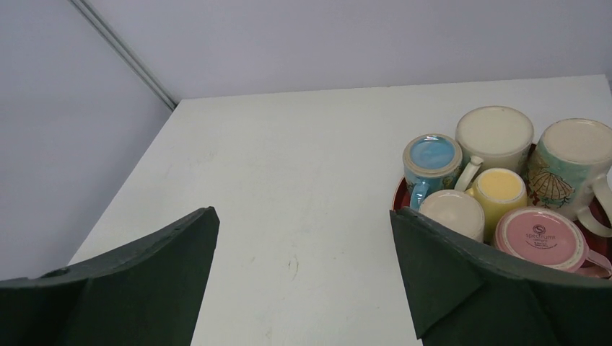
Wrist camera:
**To push the white mug near (452, 213) off the farther of the photo's left and right edges, which side of it do I poke, right or left?
A. left
B. right**
B. right

**If a tool sits on the right side of the white mug near (452, 213) in the camera's view and pushes it sideways, will the white mug near (452, 213) move away from the gripper?
A. no
B. yes**
A. no

